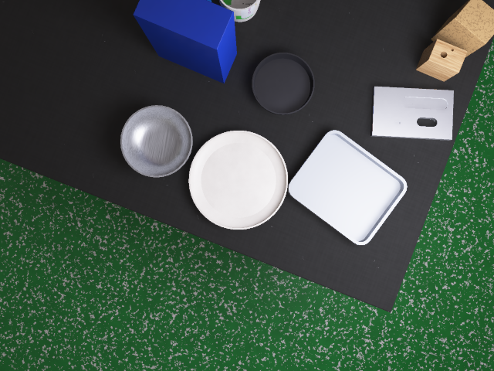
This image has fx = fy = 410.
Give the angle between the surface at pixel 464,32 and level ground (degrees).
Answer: 89
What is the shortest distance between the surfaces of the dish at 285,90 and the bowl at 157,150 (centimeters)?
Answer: 13.8
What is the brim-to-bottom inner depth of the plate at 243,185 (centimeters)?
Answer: 1.2
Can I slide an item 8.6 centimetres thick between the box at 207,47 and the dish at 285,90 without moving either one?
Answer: nope
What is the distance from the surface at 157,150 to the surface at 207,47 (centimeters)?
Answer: 24.7
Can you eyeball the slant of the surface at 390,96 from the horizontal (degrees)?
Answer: 0
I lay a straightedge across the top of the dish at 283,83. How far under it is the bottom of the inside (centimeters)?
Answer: 1.8
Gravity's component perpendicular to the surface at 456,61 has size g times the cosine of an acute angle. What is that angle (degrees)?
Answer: 0
